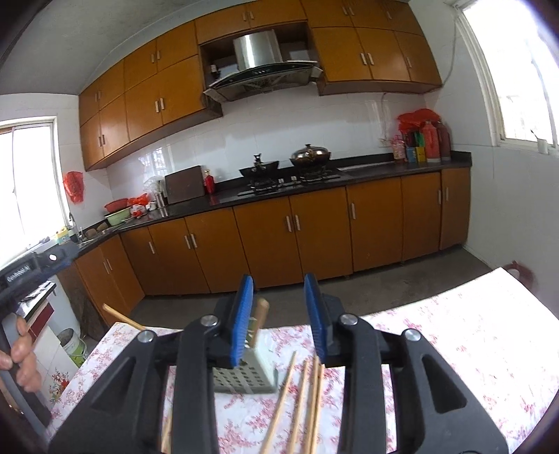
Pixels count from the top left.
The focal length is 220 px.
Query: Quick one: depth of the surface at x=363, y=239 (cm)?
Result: 144.9 centimetres from the camera.
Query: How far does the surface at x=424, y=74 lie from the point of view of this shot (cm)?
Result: Roughly 115.1 centimetres.
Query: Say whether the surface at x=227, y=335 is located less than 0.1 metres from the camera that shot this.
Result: yes
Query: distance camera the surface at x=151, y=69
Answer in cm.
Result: I'd estimate 125.1 centimetres.
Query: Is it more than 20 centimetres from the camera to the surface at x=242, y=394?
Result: yes
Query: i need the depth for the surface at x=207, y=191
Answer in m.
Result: It's roughly 1.931 metres from the lens.
